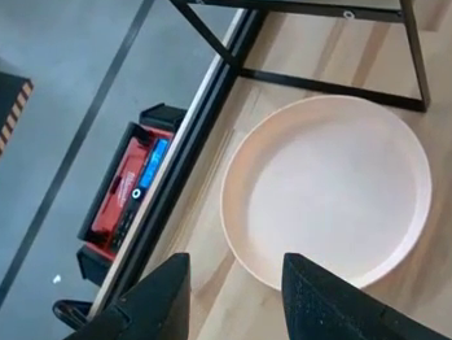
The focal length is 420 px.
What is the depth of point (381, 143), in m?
0.374
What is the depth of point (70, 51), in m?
2.216
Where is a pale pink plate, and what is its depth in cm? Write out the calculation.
Pixel: (325, 194)
Edges: (221, 193), (430, 190)
Span in the image = √((430 - 221)² + (193 - 190)²) = 209 px
True span ≈ 18.5 cm
Depth = focal length · true span / span in the image = 420 · 18.5 / 209 = 37.2 cm
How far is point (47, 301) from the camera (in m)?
1.742
